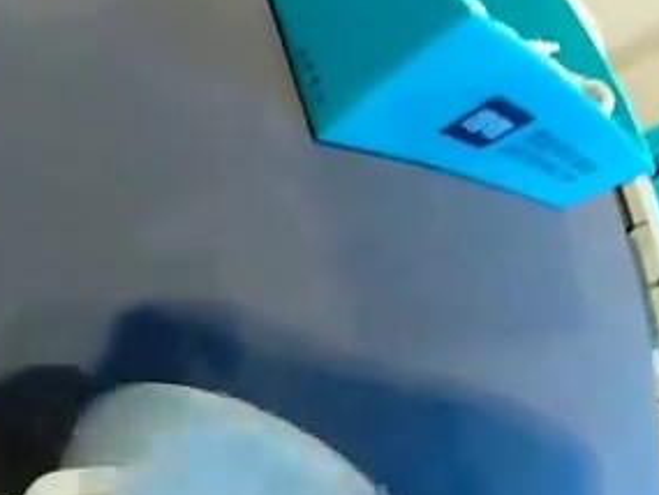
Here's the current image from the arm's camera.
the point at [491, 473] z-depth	32.2cm.
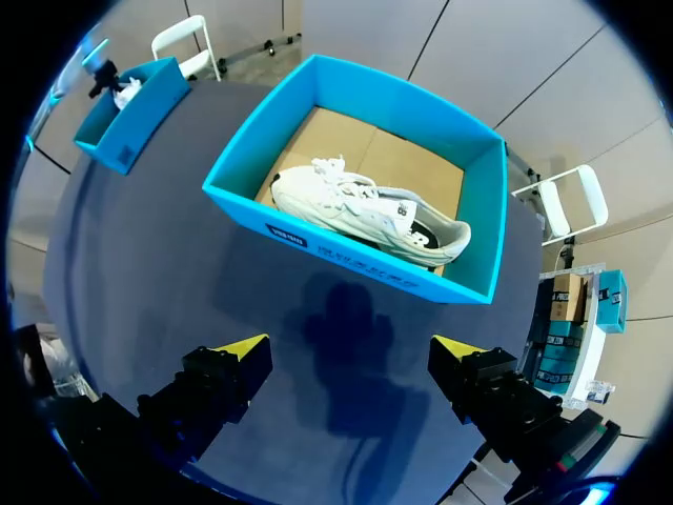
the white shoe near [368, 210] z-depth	26.0cm.
